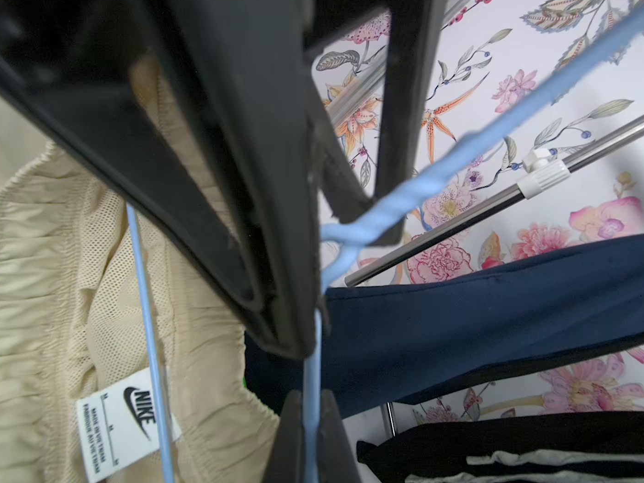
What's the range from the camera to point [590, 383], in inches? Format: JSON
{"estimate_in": 20.4}

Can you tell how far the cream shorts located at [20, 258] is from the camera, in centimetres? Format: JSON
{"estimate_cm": 12.7}

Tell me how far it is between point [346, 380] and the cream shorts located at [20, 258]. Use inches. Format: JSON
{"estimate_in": 10.3}

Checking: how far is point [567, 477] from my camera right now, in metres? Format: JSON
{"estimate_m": 0.306}

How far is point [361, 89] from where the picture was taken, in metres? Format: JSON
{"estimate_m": 0.769}

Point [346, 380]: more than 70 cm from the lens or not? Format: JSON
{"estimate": false}

